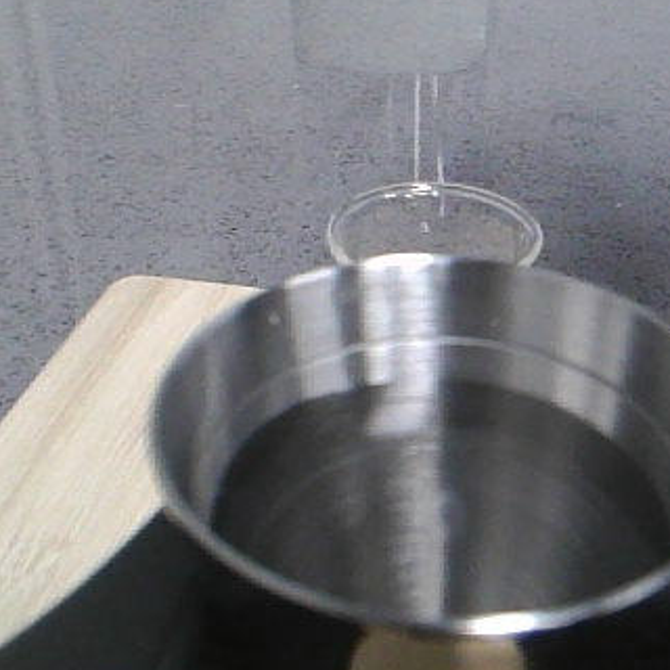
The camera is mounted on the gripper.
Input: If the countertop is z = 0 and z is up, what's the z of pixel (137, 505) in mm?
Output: 19 mm
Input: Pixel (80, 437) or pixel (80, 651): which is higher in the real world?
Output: Pixel (80, 651)
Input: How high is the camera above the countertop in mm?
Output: 195 mm
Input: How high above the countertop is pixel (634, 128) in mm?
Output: 0 mm
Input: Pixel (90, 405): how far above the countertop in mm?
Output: 20 mm
